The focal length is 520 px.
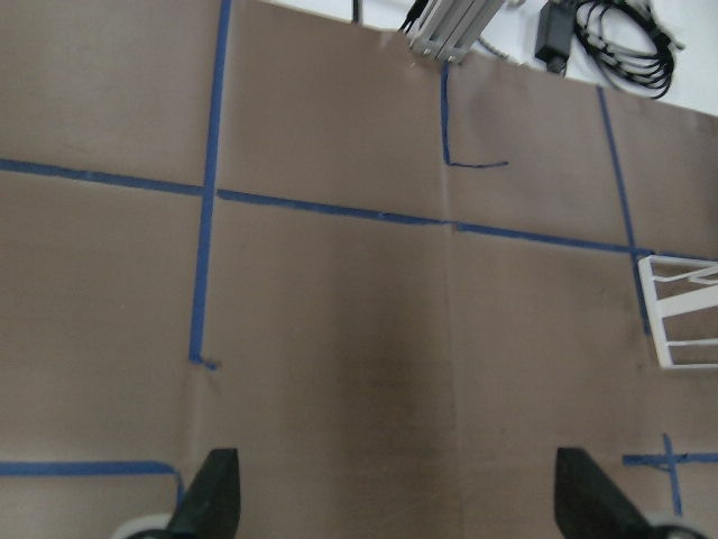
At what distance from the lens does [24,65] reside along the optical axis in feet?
1.441

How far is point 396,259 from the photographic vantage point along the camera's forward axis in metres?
0.487

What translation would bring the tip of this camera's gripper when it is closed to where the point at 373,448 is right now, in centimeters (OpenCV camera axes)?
(-0.3, 9.6, 29.1)

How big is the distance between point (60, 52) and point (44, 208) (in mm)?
141

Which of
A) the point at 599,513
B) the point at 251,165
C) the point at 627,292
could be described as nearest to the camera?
the point at 599,513

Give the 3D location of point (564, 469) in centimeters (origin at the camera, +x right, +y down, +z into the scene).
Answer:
(5.5, 5.3, 14.0)

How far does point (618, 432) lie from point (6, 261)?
568 millimetres

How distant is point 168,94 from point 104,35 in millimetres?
76

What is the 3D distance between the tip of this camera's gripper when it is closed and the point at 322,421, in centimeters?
29.7

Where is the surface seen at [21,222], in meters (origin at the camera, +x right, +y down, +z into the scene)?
(-0.273, -0.039, 0.417)

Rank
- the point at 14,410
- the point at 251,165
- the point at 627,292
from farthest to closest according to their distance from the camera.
the point at 627,292 → the point at 251,165 → the point at 14,410

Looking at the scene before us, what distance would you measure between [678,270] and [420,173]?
1.008 feet

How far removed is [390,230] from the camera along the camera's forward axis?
491 millimetres

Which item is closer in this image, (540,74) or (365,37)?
(365,37)

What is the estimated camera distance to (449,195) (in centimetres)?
51.3

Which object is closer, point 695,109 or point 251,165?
point 251,165

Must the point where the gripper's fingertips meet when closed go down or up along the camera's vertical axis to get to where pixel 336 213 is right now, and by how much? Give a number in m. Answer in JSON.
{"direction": "up", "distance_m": 0.111}

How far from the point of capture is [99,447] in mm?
403

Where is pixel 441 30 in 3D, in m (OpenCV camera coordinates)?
(0.080, -0.242, 0.522)

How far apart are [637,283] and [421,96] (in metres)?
0.300

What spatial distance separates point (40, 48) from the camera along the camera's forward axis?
44.5 cm

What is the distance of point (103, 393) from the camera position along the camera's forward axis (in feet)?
1.344

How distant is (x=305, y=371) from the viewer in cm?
44.9

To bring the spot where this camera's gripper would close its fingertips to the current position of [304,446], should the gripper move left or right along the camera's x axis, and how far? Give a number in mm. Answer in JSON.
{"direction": "left", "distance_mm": 61}

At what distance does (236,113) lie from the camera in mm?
476

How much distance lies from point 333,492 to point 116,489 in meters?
0.171
